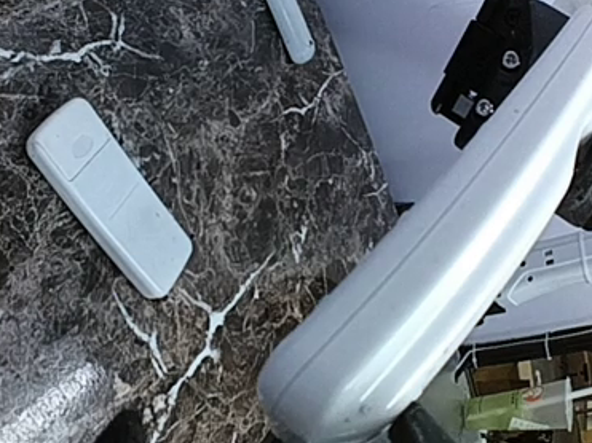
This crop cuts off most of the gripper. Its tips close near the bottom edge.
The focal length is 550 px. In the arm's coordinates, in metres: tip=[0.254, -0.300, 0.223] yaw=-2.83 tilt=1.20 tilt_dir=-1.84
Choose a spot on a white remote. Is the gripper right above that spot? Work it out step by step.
White remote: pixel (74, 148)
Spot straight below the gripper: (270, 432)
Error right in the image ≈ 0.074 m, ignoring height (the point only appears left of the landing spot because of the viewpoint)
Error up in the image ≈ 0.146 m
Image right, in the arm's axes = (cos(yaw), sin(yaw)) = (cos(-2.83), sin(-2.83)) = (-0.952, -0.307)
Image up, in the arm's axes = (-sin(yaw), cos(yaw)) = (0.307, -0.952)
Move = error right * image right + error up * image up = 0.074 * (-0.952, -0.307) + 0.146 * (0.307, -0.952) = (-0.026, -0.162) m
Goal = tip + move = (0.254, -0.300) + (-0.026, -0.162) = (0.228, -0.462) m
Length of the move = sqrt((-0.026)^2 + (-0.162)^2) = 0.164 m
Lined up (within 0.02 m)? 0.164 >= 0.02, so no
